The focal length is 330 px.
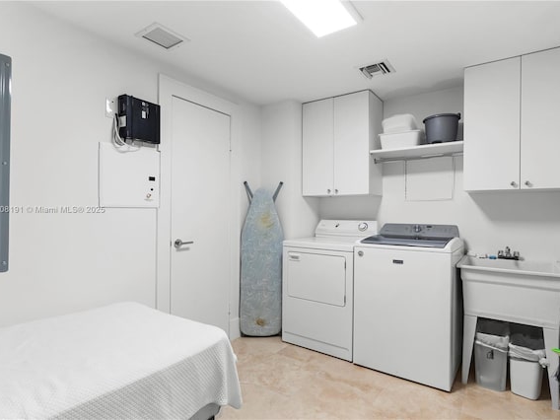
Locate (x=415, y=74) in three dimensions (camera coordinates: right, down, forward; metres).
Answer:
(1.14, -1.14, 2.71)

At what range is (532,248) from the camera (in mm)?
2585

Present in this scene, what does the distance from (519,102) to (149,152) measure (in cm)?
276

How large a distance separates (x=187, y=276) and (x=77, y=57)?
1769 millimetres

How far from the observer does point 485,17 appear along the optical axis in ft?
6.24

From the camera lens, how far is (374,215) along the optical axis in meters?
3.40

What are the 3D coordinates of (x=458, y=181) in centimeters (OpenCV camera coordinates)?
(164, -26, 293)

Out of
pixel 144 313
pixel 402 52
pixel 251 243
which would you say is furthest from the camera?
pixel 251 243

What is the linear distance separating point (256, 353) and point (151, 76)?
2.49 meters

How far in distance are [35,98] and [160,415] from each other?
186 cm

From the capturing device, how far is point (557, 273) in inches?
84.6

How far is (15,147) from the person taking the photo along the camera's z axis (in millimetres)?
1876

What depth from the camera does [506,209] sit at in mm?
2693

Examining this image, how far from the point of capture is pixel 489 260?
105 inches

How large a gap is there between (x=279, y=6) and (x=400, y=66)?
120 centimetres

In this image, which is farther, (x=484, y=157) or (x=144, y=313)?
(x=484, y=157)

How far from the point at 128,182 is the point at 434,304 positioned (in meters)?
2.38

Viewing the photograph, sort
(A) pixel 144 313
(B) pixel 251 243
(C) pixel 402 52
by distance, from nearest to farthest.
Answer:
(A) pixel 144 313 < (C) pixel 402 52 < (B) pixel 251 243

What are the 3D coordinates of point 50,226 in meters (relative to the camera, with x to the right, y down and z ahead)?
(-1.37, 0.10, 2.02)

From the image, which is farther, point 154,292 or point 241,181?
point 241,181

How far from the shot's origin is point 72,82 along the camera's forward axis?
7.00 feet

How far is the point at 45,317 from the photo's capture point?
200 centimetres

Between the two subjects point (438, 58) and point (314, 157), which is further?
point (314, 157)
